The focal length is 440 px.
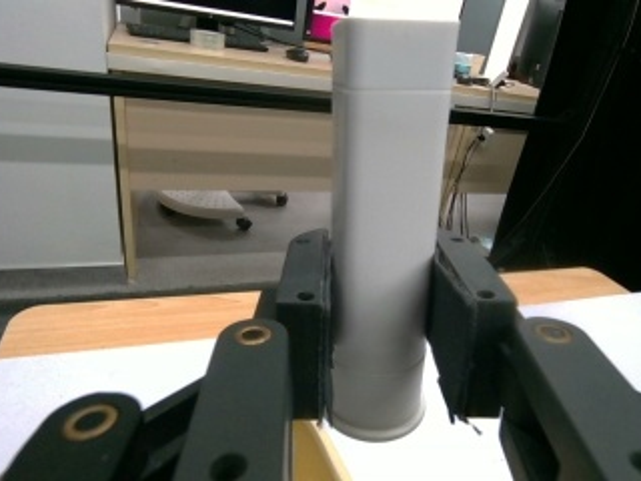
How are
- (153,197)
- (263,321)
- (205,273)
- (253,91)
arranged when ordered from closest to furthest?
(263,321)
(253,91)
(205,273)
(153,197)

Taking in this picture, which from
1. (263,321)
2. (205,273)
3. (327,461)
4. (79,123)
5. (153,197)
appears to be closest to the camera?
(263,321)

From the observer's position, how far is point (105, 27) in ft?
3.518

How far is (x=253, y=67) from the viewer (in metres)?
1.228

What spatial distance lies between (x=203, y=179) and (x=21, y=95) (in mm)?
507

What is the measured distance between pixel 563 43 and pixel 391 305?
149.7 centimetres

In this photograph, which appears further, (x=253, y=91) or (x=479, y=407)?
(x=253, y=91)

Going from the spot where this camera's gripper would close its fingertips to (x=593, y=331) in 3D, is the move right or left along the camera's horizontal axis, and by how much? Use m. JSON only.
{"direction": "right", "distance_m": 0.306}

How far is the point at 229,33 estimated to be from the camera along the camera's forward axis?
1.516 meters

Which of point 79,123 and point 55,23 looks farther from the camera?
point 79,123

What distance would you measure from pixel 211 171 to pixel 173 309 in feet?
3.254

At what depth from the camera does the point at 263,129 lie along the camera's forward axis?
53.46 inches

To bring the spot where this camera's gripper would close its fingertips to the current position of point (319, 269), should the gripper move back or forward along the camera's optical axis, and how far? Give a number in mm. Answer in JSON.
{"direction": "back", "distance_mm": 25}

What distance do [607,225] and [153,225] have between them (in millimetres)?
1700

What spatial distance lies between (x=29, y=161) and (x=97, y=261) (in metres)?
0.353

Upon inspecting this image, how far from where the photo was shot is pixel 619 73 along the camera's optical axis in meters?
1.255

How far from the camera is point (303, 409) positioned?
8.1cm

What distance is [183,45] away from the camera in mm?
1282

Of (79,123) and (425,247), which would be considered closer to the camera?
(425,247)

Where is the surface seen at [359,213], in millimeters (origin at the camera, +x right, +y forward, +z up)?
(8, 85, 5)

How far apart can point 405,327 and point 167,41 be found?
141.5 cm

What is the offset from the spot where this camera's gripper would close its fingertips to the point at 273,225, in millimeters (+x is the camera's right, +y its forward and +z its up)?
(-220, 1819, 74)

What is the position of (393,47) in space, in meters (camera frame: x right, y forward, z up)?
(0.013, 0.076, 0.034)

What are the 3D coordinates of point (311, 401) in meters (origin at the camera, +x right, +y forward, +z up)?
(-0.002, 0.081, -0.030)

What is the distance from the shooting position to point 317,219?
2057 millimetres

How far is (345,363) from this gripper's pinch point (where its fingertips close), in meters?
0.027

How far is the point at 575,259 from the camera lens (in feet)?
5.110
